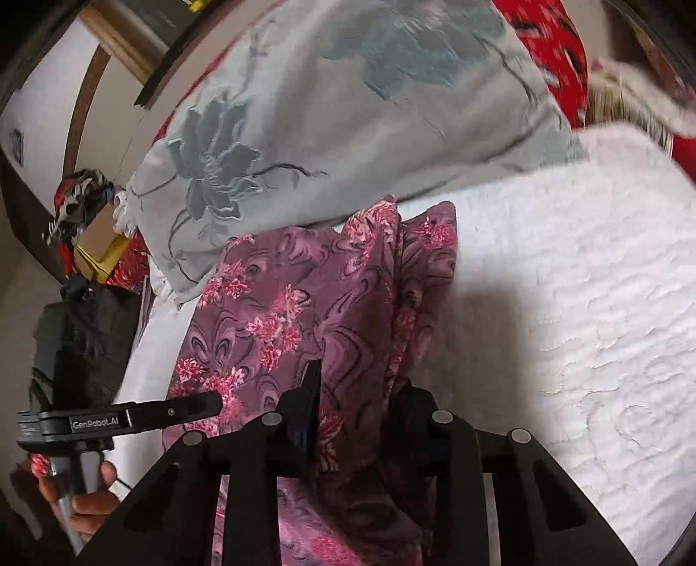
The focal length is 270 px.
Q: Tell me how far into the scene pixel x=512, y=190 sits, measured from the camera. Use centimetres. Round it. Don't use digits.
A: eighteen centimetres
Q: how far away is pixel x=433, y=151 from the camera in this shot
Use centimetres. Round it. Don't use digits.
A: nineteen centimetres
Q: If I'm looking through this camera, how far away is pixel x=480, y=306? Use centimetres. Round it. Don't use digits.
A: fifteen centimetres
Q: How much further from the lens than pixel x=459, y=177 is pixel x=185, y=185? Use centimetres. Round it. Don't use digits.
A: eight centimetres
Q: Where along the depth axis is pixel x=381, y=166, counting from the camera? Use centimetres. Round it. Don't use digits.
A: twenty-one centimetres
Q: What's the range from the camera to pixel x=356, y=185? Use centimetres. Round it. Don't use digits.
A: twenty-two centimetres
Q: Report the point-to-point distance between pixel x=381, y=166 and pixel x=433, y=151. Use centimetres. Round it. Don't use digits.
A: five centimetres
